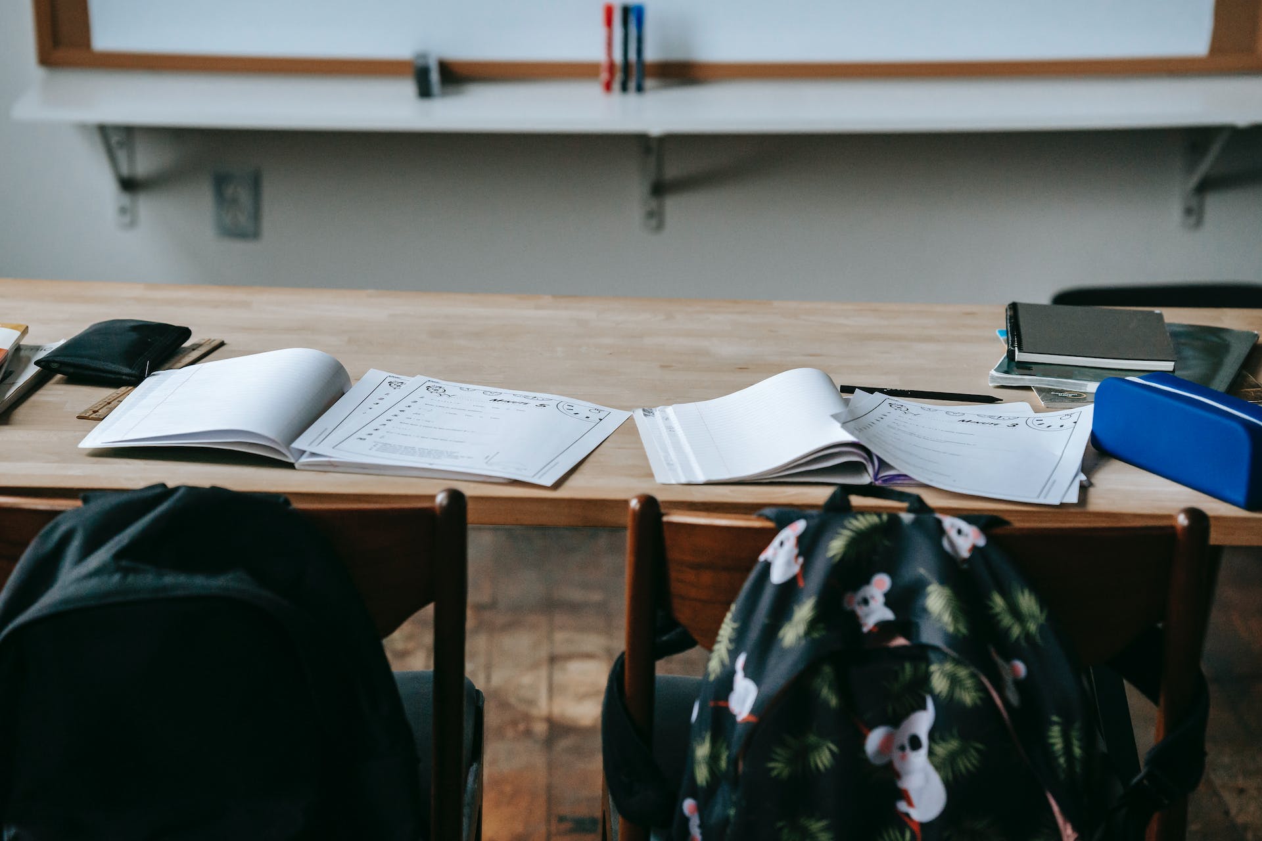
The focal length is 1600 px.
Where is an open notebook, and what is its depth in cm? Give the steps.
Pixel: (360, 420)
Edges: (110, 412), (606, 435)
Size in the image = sqrt((606 - 110)^2 + (435 - 412)^2) = 497 px
Physical size: about 39.5 cm
Depth = focal length * physical size / size in the image = 1600 * 39.5 / 497 = 127.2 cm
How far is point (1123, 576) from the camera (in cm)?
102.3
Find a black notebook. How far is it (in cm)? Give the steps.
Pixel: (1089, 337)
Edges: (1009, 329), (1172, 344)
Size in the image = sqrt((1172 - 1009)^2 + (344 - 329)^2) = 164 px
Physical size: about 14.7 cm
Depth = focal length * physical size / size in the image = 1600 * 14.7 / 164 = 143.4 cm
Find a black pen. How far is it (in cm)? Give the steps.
Pixel: (924, 393)
Edges: (837, 387), (1002, 400)
Size in the image = sqrt((1002 - 837)^2 + (400 - 387)^2) = 166 px
Physical size: about 14.1 cm
Depth = focal length * physical size / size in the image = 1600 * 14.1 / 166 = 135.9 cm
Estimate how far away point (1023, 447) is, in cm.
125.8
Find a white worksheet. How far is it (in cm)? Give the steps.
Pixel: (456, 430)
Edges: (309, 428), (630, 415)
Size in the image = sqrt((630 - 309)^2 + (428 - 415)^2) = 321 px
Physical size: about 25.6 cm
Depth = focal length * physical size / size in the image = 1600 * 25.6 / 321 = 127.6 cm
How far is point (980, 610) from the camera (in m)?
0.990
